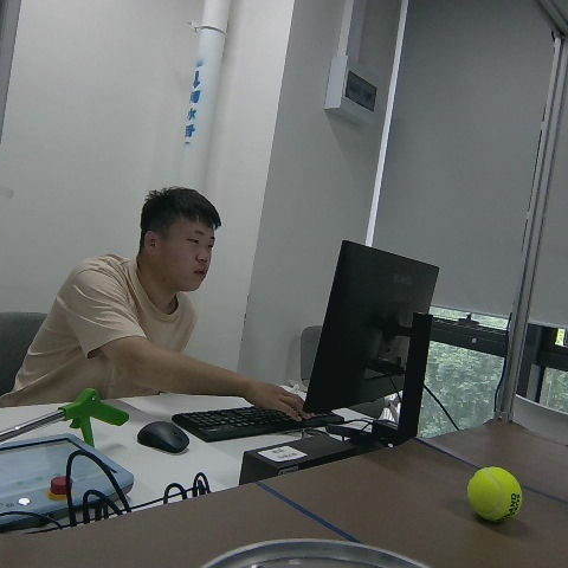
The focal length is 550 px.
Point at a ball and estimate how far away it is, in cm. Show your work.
Location: (495, 496)
Edge pixels: (495, 466), (495, 521)
Size in the image = 521 - 466 = 55 px
Real size ≈ 6.7 cm
Depth = focal length · real size / size in the image = 550 · 6.7 / 55 = 67.0 cm
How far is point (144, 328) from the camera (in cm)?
138.5
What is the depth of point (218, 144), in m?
2.530
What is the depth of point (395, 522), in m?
0.667
